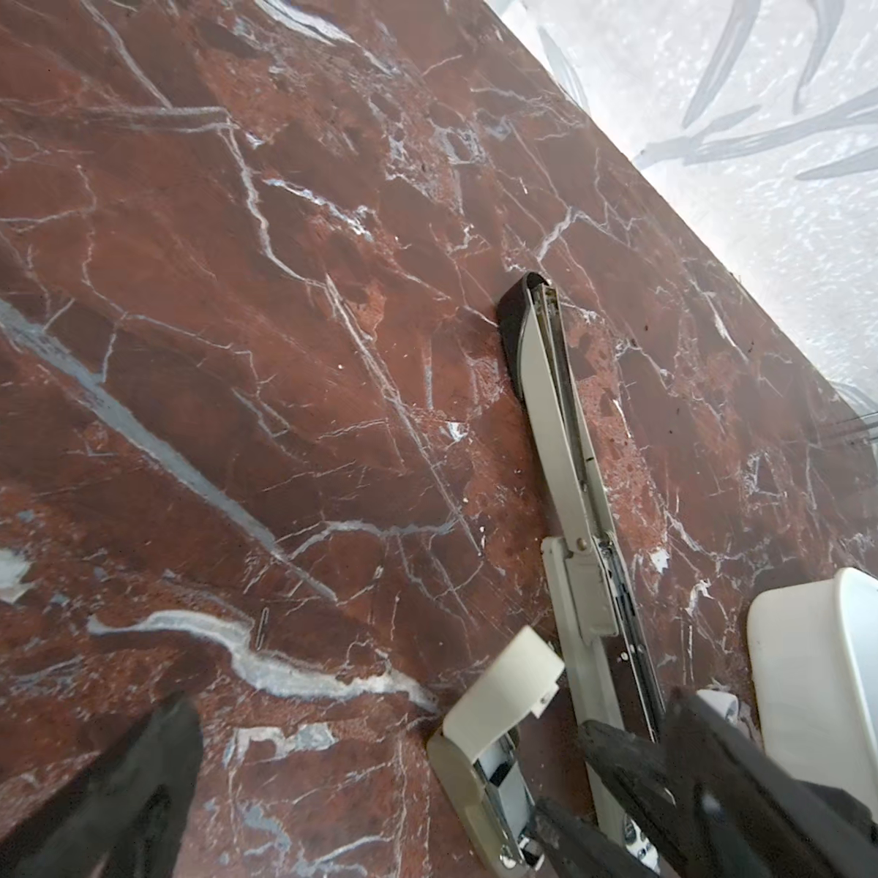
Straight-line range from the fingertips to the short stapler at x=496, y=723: 7 centimeters.
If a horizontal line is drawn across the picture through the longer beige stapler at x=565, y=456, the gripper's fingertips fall below it.
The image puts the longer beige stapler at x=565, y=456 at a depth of 25 centimeters.
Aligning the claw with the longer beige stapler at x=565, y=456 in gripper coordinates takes 7 centimeters right and 3 centimeters down.
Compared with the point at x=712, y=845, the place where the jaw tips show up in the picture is higher.
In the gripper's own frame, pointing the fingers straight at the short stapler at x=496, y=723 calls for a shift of 2 centimeters right and 5 centimeters down.
